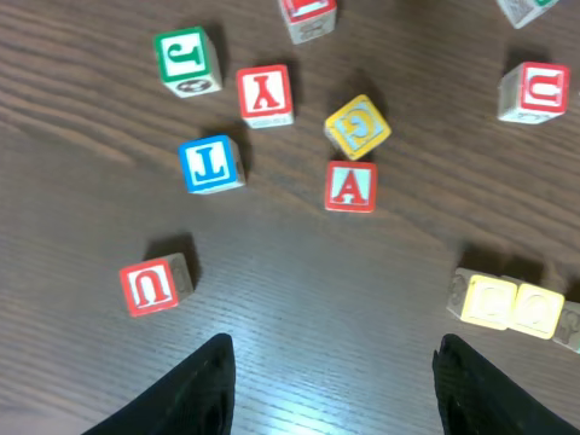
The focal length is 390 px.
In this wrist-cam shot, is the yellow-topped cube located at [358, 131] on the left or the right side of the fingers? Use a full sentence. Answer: To reach the yellow-topped cube located at [358, 131], the hand has to go right.
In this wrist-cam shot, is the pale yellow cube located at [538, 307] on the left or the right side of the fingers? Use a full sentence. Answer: To reach the pale yellow cube located at [538, 307], the hand has to go right.
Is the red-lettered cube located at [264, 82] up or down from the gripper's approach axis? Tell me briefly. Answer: It's up.
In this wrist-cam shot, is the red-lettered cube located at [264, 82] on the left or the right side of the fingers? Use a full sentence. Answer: To reach the red-lettered cube located at [264, 82], the hand has to go left.
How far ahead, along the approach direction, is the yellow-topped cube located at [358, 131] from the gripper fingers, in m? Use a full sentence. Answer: The approach depth from the fingertips to the yellow-topped cube located at [358, 131] is about 0.166m.
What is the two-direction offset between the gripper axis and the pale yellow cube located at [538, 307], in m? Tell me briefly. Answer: Go 0.129m right and 0.085m down.
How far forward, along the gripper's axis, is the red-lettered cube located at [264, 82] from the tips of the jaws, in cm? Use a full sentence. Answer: The fingertips would draw even with the red-lettered cube located at [264, 82] after a forward move of 17.6cm.
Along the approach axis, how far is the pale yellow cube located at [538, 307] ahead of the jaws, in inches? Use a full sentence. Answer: Depth-wise, along the approach, the pale yellow cube located at [538, 307] lies in front of the fingers by 4.9in.
